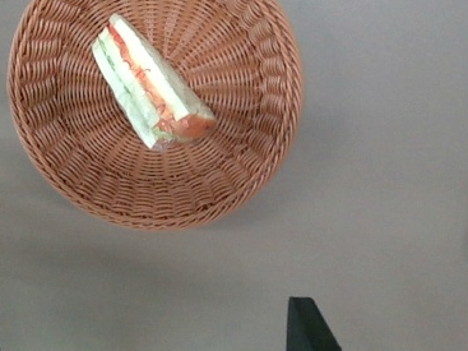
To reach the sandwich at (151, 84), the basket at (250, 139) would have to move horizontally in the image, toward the left.
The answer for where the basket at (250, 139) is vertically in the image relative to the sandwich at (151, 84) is down.
